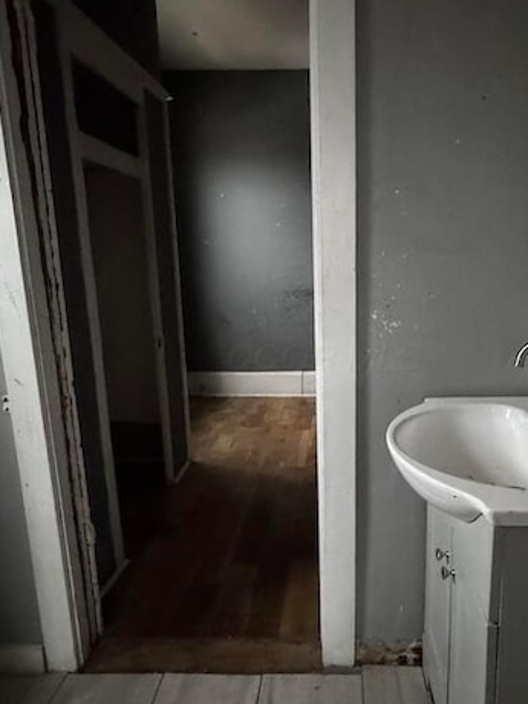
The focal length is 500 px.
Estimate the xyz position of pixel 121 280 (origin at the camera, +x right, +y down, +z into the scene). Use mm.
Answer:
(-816, -419, 3108)

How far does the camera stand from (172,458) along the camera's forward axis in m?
3.00

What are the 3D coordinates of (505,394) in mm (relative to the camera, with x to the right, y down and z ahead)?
(706, 123, 1365)

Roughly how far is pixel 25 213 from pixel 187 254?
3.29 metres

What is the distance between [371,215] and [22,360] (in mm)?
1060

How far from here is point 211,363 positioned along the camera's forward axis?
4911mm

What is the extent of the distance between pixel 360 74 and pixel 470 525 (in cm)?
111

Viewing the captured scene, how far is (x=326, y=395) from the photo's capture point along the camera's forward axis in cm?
141

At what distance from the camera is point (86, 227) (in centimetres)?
200

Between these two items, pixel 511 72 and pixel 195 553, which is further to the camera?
pixel 195 553

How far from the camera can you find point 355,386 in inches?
54.9

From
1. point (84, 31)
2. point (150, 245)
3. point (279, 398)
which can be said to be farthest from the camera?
point (279, 398)

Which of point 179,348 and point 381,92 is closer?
point 381,92

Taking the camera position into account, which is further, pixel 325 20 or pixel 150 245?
pixel 150 245

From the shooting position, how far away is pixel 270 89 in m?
4.41

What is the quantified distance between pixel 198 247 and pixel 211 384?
1304 mm

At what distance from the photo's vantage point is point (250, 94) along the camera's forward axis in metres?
4.44

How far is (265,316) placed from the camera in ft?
15.7

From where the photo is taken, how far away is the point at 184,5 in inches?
123

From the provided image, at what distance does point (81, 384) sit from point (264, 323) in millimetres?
2949

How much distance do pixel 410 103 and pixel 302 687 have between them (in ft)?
5.61

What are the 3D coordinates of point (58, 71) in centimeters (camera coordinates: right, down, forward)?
(-68, -96, 182)

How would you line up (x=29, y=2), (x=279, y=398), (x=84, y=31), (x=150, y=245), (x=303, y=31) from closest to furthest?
(x=29, y=2), (x=84, y=31), (x=150, y=245), (x=303, y=31), (x=279, y=398)
